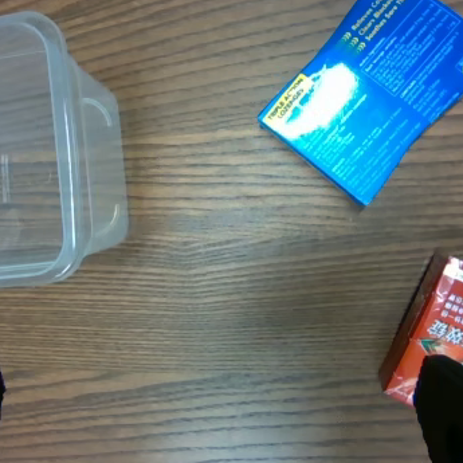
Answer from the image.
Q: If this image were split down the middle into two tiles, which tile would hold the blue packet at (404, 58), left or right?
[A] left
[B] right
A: B
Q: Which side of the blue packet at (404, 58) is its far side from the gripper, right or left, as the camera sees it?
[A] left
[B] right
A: B
